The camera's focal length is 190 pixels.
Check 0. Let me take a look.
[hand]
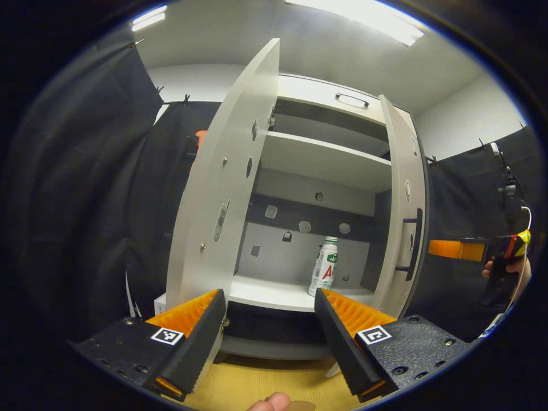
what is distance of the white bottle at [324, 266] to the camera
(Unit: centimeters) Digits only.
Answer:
47.7
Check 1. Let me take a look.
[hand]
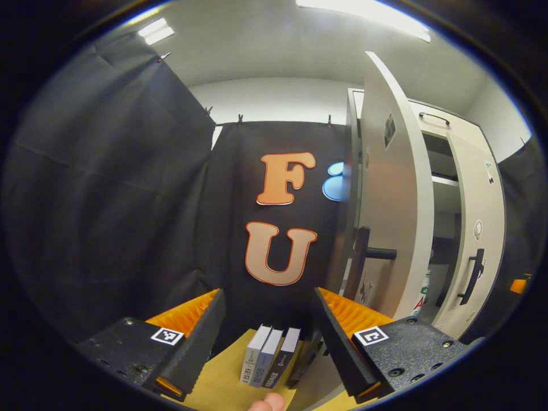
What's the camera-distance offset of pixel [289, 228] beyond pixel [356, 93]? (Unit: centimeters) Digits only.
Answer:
39.9
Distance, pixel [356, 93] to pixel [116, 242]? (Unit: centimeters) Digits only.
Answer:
93.0
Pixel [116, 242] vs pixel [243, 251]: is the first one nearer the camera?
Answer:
yep
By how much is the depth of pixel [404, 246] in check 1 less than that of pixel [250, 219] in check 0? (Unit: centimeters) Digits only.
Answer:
56.0
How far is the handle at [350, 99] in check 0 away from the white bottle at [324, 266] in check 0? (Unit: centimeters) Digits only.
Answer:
60.8
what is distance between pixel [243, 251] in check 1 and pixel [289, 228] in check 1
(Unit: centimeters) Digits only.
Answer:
25.2
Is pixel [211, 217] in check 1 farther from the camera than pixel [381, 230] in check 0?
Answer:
yep
